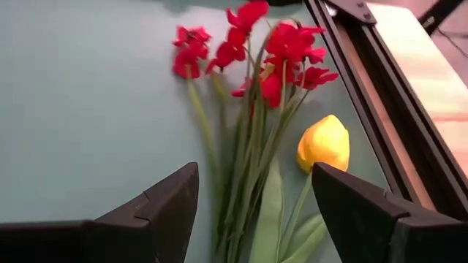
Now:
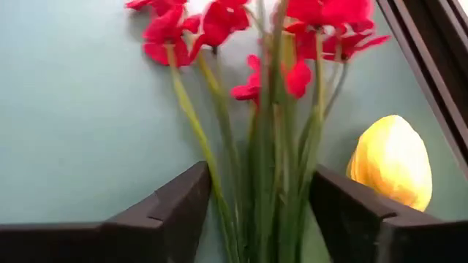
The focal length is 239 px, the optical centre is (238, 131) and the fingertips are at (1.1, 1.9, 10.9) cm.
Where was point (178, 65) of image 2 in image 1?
[192, 77]
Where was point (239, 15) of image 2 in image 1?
[240, 52]
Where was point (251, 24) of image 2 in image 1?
[246, 57]
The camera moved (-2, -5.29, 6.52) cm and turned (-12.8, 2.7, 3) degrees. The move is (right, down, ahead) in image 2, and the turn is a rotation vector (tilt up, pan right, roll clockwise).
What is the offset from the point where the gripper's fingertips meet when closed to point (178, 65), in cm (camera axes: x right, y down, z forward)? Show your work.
Match in image 1: (192, 77)
Lens distortion: small
Corrected for the turn = (192, 77) rotated by (12.8, -2.7, -3) degrees = (171, 19)
Parallax in y = 19 - 65 = -46 px
Pixels from centre = 19 - 131 = -112 px
Depth = (focal length * move down - pixels from centre * move ahead) / parallax = (239 * (-5.29) - (-112) * 6.52) / (-46) = (-1264.31 - (-730.24)) / (-46) = -534.07 / (-46) = 11.6 cm
Right of the camera = (x - centre x) * depth / focal length = (178 - 238) * 11.6 / 239 = -2.9 cm
Down from the camera = (y - centre y) * depth / focal length = (65 - 131) * 11.6 / 239 = -3.2 cm
From the fingertips = (right, down, depth) - fingertips = (-2.9, -3.2, 11.6) - (1.1, 1.9, 10.9) = (-4.0, -5.1, 0.7) cm
Between the fingers? no
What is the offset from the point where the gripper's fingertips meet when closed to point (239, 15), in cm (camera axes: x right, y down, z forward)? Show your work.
Match in image 1: (240, 52)
Lens distortion: small
Corrected for the turn = (240, 52) rotated by (12.8, -2.7, -3) degrees = (222, -13)
Parallax in y = -13 - 15 = -28 px
Pixels from centre = -13 - 131 = -144 px
Depth = (focal length * move down - pixels from centre * move ahead) / parallax = (239 * (-5.29) - (-144) * 6.52) / (-28) = (-1264.31 - (-938.88)) / (-28) = -325.43 / (-28) = 11.6 cm
Right of the camera = (x - centre x) * depth / focal length = (239 - 238) * 11.6 / 239 = 0.0 cm
Down from the camera = (y - centre y) * depth / focal length = (15 - 131) * 11.6 / 239 = -5.6 cm
From the fingertips = (right, down, depth) - fingertips = (0.0, -5.6, 11.6) - (1.1, 1.9, 10.9) = (-1.1, -7.5, 0.7) cm
Between the fingers? no
